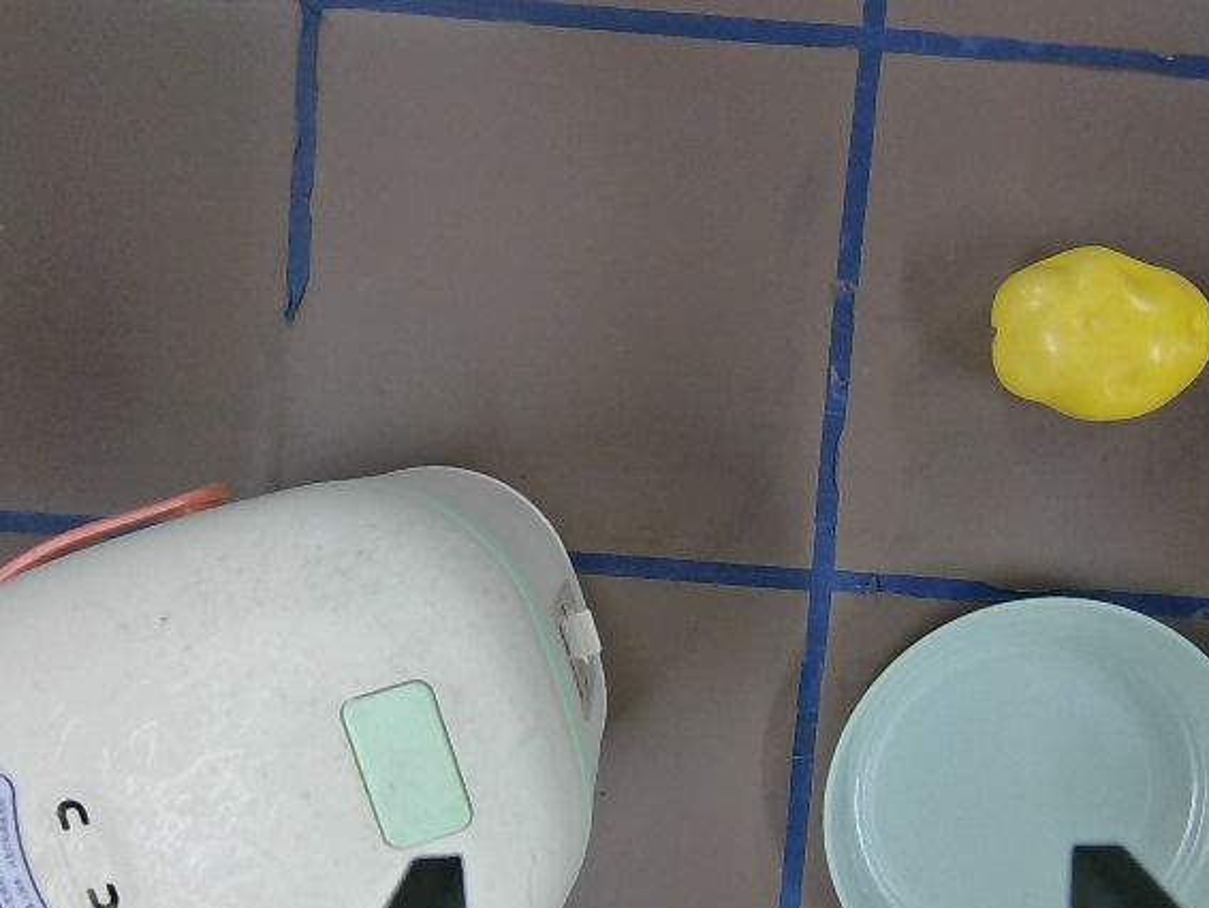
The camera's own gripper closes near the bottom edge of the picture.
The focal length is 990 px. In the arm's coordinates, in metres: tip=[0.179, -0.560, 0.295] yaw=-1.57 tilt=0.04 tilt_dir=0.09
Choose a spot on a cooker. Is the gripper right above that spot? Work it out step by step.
Cooker: at (278, 727)
Where the gripper would land: (719, 604)
Gap right in the picture ≈ -0.126 m
Gap up in the picture ≈ -0.005 m
Picture right, in the arm's axes = (cos(yaw), sin(yaw)) = (cos(-1.57), sin(-1.57)) = (0.001, -1.000)
Picture up, in the arm's axes = (-sin(yaw), cos(yaw)) = (1.000, 0.001)
Move = gap right × picture right + gap up × picture up = -0.126 × (0.001, -1.000) + (-0.005) × (1.000, 0.001) = (-0.005, 0.126) m
Goal = tip + move = (0.179, -0.560) + (-0.005, 0.126) = (0.174, -0.434) m
Length of the move = √((-0.005)² + 0.126²) = 0.126 m
Lined up (within 0.02 m)? 0.126 ≥ 0.02, so no
